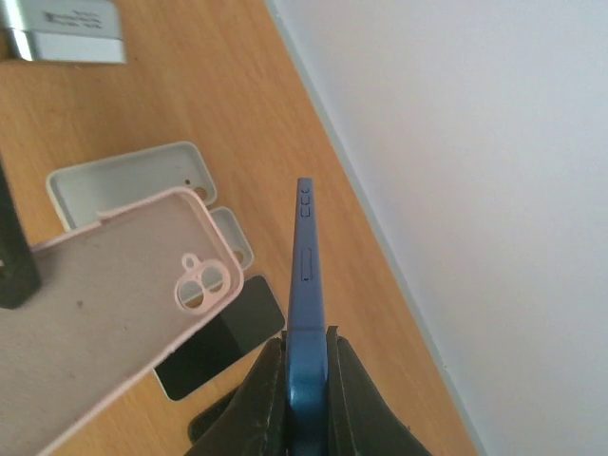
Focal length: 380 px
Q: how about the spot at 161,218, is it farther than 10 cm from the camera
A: yes
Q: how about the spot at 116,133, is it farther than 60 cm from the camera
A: no
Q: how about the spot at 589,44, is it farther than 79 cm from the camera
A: no
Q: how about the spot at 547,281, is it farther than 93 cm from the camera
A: no
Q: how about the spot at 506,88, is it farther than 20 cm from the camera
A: yes
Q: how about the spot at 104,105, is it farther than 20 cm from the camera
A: yes
